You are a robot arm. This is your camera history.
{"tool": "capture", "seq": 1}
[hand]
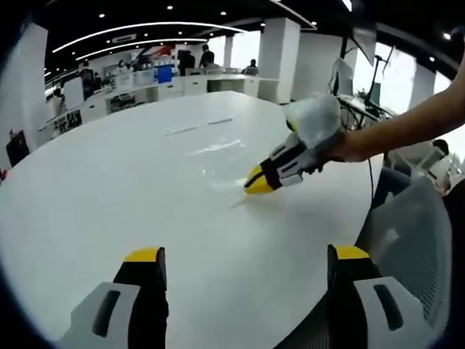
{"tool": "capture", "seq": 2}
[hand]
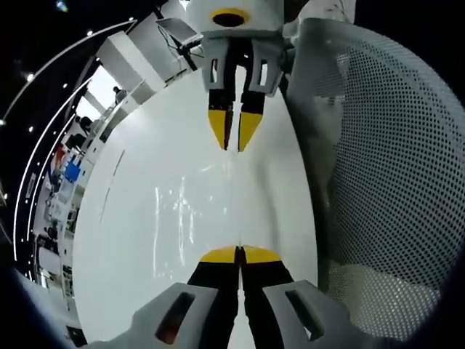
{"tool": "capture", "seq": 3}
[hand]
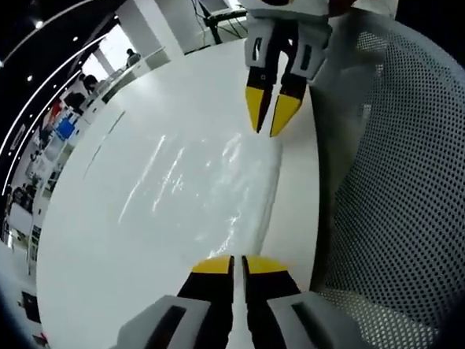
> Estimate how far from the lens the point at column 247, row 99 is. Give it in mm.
166 millimetres
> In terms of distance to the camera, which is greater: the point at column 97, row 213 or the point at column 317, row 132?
The point at column 97, row 213
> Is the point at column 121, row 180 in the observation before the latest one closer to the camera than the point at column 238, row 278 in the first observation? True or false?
False
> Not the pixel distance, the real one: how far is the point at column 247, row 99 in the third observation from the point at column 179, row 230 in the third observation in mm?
160 millimetres
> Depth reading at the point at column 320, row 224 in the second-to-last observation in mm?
150 millimetres
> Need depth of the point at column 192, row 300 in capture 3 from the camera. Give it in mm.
55 millimetres
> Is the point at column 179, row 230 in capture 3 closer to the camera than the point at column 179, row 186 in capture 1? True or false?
True
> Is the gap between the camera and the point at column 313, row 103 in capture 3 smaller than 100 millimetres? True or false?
False
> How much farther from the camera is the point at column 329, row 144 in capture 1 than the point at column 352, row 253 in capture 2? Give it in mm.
99 millimetres
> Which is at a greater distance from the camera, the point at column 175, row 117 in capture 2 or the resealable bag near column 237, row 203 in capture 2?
The point at column 175, row 117 in capture 2
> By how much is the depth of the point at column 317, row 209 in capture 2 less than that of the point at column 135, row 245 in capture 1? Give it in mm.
55 millimetres
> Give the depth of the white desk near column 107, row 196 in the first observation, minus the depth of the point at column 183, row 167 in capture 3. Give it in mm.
69 millimetres
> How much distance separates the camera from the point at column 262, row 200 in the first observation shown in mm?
309 millimetres
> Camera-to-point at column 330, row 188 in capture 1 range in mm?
342 millimetres
